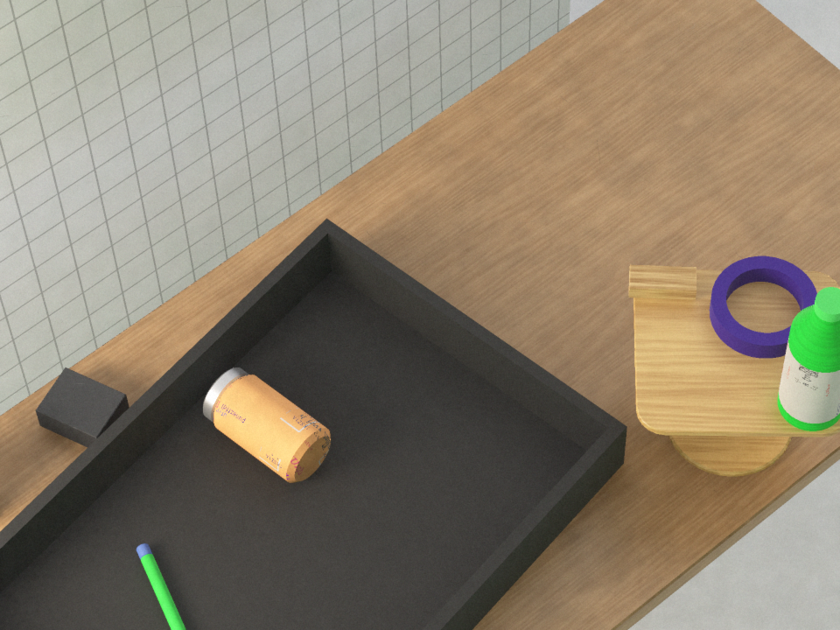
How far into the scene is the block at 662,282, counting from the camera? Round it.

2.5 meters

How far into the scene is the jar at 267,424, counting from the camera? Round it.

2.5 meters

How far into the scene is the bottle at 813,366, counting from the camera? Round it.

2.3 meters

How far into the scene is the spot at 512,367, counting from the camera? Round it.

2.5 meters

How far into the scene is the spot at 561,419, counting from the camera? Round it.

2.5 meters

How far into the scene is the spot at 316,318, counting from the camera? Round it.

2.7 meters

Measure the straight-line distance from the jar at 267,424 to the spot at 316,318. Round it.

0.2 meters

